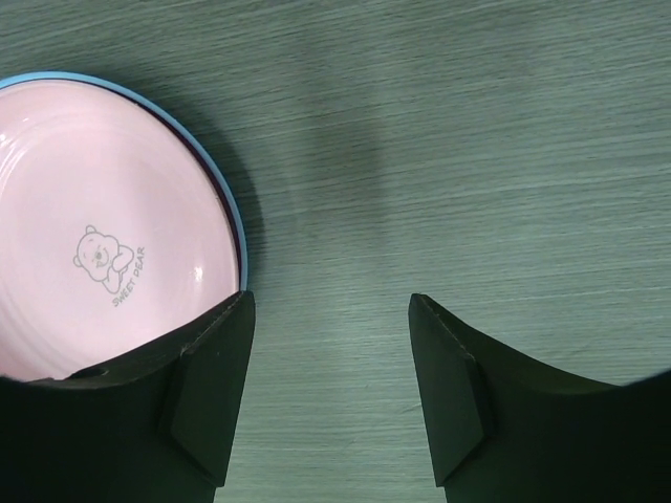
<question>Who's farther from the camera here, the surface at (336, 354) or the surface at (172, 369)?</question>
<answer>the surface at (336, 354)</answer>
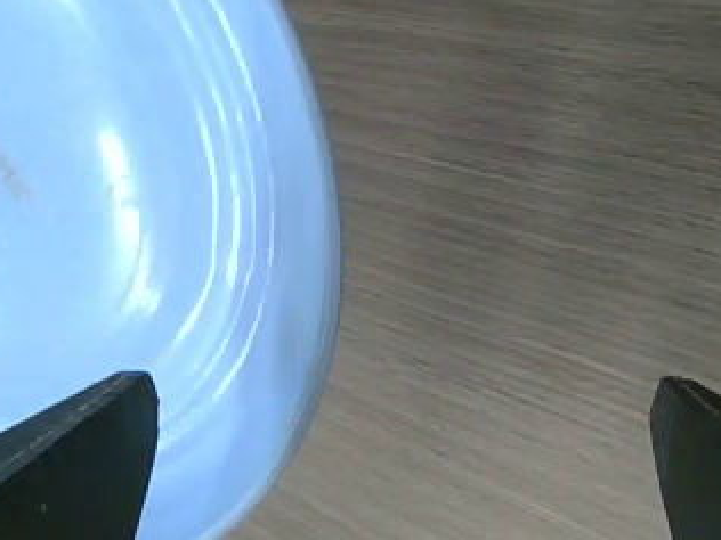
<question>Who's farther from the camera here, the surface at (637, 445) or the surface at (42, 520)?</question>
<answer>the surface at (637, 445)</answer>
